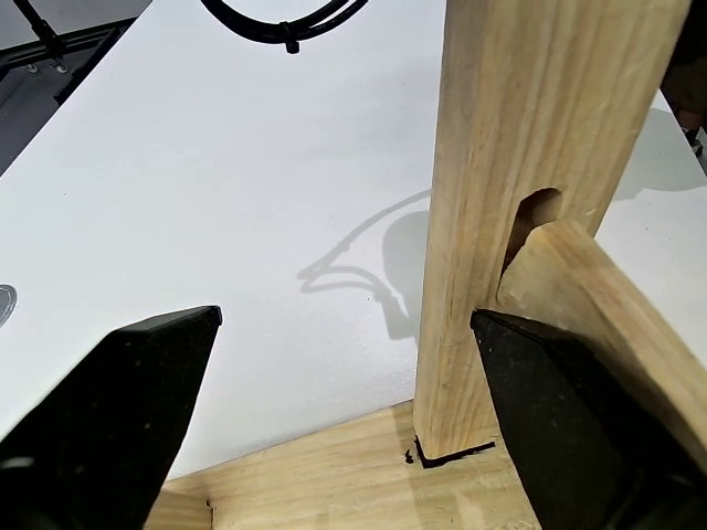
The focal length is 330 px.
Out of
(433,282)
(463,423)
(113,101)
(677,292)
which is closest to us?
(433,282)

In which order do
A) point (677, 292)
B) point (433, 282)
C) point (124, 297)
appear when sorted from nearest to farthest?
point (433, 282) < point (677, 292) < point (124, 297)

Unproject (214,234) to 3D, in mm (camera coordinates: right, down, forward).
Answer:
(-122, -48, 295)

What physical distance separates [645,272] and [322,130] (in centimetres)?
29.8

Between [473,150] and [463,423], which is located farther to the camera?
[463,423]

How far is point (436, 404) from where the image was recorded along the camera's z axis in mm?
139

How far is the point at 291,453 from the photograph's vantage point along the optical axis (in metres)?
0.18

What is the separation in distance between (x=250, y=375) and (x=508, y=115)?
20.4 centimetres

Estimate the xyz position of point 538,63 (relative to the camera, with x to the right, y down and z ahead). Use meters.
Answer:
(0.036, -0.044, 0.066)

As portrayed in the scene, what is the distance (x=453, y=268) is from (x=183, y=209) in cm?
30.1

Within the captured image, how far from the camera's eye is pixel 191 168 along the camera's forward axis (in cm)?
34.9

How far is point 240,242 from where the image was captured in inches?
11.23

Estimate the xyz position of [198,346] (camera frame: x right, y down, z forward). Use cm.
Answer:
(-4.0, 1.5, 8.6)

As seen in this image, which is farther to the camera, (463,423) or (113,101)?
(113,101)

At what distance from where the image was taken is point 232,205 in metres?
0.31

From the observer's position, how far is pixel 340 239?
0.880 ft

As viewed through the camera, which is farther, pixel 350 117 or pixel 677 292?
pixel 350 117

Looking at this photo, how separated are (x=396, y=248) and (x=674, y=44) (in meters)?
0.19

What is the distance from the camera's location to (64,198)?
36.1cm

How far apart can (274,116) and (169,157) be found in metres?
0.12

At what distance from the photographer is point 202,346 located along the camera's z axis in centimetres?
8.8

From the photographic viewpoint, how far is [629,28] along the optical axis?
64 millimetres

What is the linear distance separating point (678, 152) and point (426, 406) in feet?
0.95
